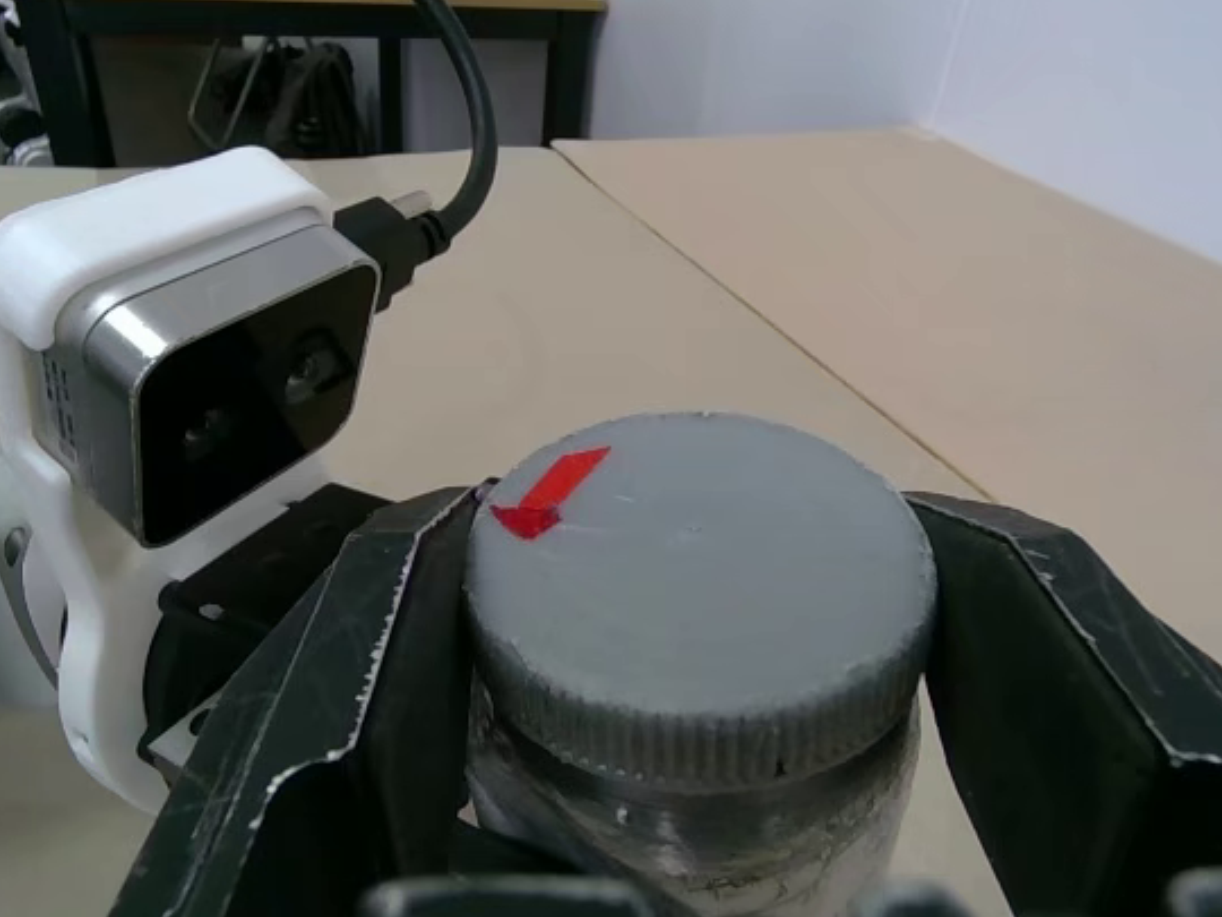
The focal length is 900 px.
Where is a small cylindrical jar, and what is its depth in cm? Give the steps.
Position in the image: (702, 594)
Endpoints: (479, 639), (915, 705)
Apparent size = sqrt((915 - 479)**2 + (705 - 639)**2) = 441 px
True size ~ 4.0 cm
Depth = focal length * true size / apparent size = 900 * 4.0 / 441 = 8.2 cm
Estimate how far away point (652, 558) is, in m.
0.085
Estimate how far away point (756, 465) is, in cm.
9.6
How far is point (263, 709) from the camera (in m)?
0.062
